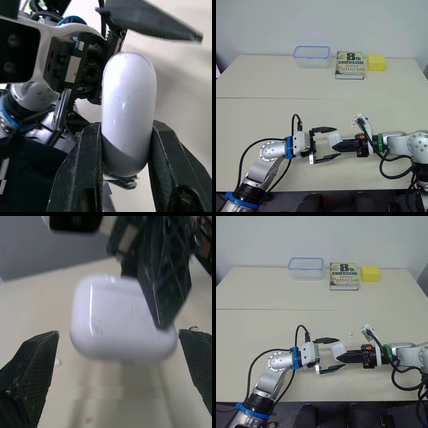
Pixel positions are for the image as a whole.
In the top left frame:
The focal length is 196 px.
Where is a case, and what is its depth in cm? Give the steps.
Location: (127, 107)
Endpoints: (126, 176), (130, 52)
Size in pixels = sqrt((130 - 126)^2 + (176 - 52)^2) = 124 px
True size ≈ 5.0 cm
Depth = focal length * true size / size in pixels = 196 * 5.0 / 124 = 7.9 cm
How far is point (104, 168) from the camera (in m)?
0.080
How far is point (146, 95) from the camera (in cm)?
7.5
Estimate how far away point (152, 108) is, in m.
0.078
